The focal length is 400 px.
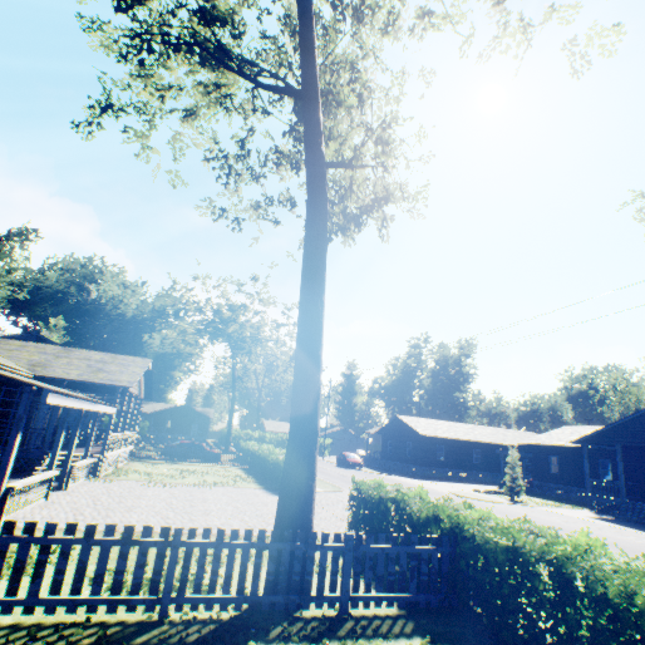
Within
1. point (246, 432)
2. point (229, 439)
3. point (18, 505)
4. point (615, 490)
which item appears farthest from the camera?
point (246, 432)

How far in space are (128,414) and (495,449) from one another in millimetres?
40979

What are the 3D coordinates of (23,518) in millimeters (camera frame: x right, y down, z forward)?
(-8223, 5409, 11224)

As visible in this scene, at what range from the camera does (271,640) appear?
596cm

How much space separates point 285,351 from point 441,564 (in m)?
45.0

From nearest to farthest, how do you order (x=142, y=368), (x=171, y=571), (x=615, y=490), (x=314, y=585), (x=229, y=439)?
(x=171, y=571) < (x=314, y=585) < (x=142, y=368) < (x=615, y=490) < (x=229, y=439)

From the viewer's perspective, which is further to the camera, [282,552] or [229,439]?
[229,439]

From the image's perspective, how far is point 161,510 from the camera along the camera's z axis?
1410 centimetres

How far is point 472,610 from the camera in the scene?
25.7 ft

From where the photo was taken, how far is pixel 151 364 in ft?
86.9

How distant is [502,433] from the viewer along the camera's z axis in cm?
5174

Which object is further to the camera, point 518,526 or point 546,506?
point 546,506

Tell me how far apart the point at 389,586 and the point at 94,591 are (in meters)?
4.97

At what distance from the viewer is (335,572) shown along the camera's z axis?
286 inches

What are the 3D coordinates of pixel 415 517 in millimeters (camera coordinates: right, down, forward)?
(2208, 4599, 9423)

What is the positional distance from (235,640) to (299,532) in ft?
6.12

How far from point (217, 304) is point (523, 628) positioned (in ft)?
162

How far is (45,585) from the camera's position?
712cm

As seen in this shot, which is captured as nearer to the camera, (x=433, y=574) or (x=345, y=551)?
(x=345, y=551)

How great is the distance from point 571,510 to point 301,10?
3150 cm

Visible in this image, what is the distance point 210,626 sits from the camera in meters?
6.15

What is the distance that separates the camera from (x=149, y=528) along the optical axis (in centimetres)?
659

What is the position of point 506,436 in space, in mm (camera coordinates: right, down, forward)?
(23486, 14516, 50806)
